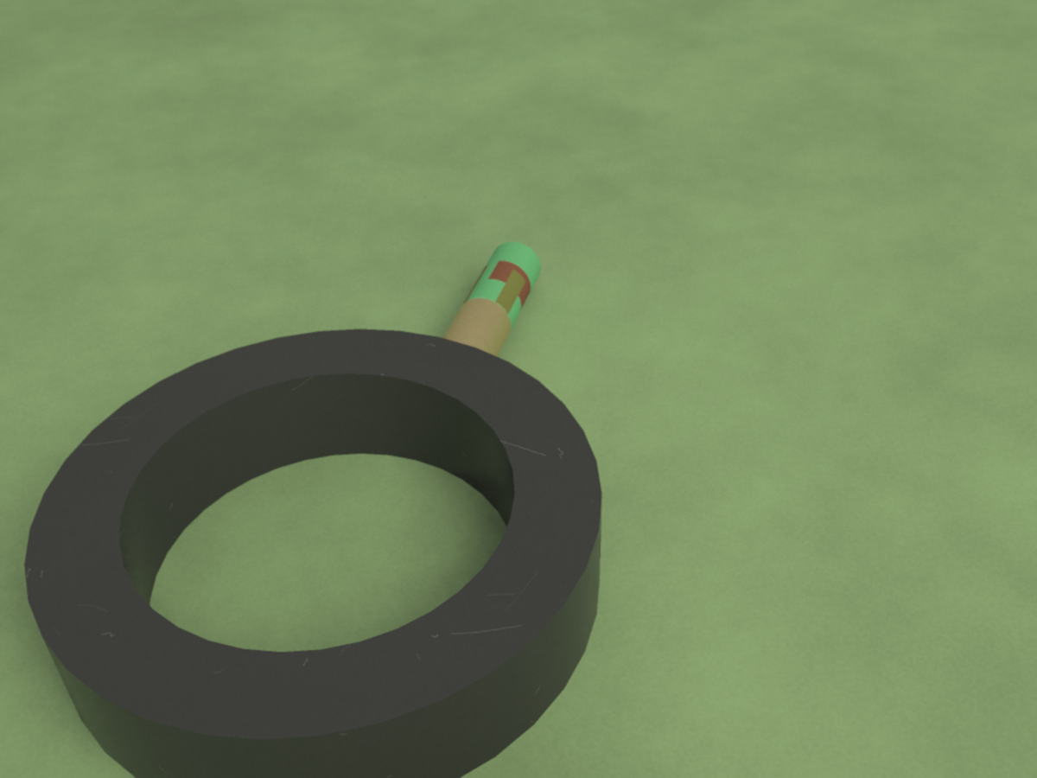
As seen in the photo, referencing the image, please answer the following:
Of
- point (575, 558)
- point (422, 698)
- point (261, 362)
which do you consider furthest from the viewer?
point (261, 362)

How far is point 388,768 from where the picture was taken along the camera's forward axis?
18.3 centimetres

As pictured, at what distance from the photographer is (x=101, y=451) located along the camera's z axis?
8.96 inches

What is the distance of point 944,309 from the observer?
0.299 metres

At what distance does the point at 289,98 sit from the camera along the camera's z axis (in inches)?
16.44

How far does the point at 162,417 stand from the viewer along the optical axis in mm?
236

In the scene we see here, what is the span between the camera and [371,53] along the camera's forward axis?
0.450 meters

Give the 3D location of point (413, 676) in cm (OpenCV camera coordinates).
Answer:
(-1.7, 4.7, 18.2)

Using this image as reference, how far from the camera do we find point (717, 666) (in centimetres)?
21.1

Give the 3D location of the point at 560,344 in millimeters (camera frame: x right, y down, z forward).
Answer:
(11, -12, 292)

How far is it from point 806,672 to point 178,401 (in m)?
0.141

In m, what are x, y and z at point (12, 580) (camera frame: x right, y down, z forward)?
(-0.106, 0.040, 0.233)

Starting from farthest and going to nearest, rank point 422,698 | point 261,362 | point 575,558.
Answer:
point 261,362 → point 575,558 → point 422,698

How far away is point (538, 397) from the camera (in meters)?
0.237

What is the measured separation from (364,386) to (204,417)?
35 mm

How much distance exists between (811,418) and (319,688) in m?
0.140

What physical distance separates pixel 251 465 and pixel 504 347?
75 millimetres

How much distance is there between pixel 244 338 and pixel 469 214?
0.282ft

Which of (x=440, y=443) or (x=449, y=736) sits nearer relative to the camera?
(x=449, y=736)

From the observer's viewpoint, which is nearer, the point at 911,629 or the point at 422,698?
the point at 422,698

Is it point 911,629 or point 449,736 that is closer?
point 449,736

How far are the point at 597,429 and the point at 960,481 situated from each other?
0.083 meters

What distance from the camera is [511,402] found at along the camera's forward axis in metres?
0.236
